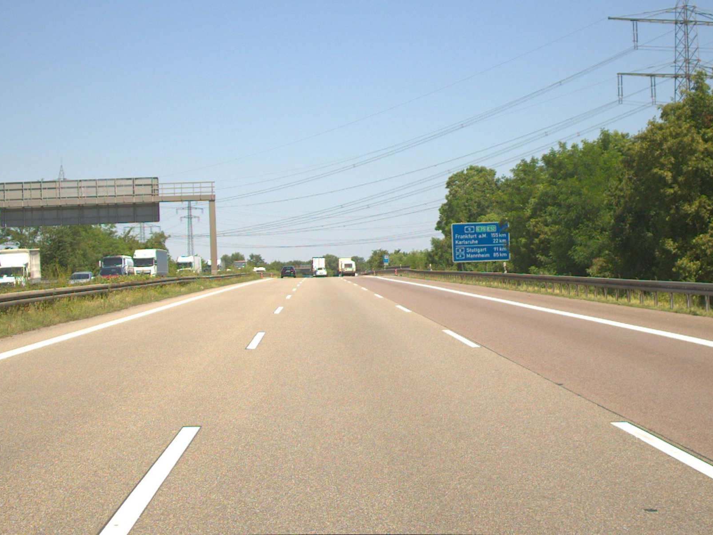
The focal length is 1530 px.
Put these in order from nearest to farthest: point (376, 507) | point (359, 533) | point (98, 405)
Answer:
point (359, 533), point (376, 507), point (98, 405)

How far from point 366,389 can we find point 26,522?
29.9 ft

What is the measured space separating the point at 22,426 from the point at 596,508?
6.56 metres

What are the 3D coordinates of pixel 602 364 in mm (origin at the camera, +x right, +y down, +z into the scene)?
(3408, 1343, 21165)

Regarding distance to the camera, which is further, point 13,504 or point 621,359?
point 621,359

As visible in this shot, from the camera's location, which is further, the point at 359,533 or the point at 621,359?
the point at 621,359

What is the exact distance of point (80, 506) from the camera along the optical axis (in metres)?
9.35

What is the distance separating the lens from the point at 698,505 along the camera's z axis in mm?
9149

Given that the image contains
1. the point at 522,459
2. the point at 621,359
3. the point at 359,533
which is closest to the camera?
the point at 359,533

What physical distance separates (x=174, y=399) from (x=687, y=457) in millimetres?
6768

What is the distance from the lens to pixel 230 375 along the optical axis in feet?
64.7

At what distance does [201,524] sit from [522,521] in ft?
6.01

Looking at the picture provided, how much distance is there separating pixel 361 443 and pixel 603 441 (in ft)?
6.43

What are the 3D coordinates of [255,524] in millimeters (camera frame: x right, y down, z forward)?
(-577, 1452, 8713)

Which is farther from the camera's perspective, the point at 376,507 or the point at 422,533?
the point at 376,507

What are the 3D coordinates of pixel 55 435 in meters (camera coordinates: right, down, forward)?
(-2.60, 1.44, 13.16)

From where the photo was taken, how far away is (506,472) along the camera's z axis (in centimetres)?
1069

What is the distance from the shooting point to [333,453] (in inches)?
470

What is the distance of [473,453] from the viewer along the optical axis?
11880mm

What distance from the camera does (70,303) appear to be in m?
44.6

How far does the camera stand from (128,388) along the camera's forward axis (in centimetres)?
1809

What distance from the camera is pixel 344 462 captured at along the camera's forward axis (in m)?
11.4

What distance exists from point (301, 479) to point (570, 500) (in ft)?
6.40
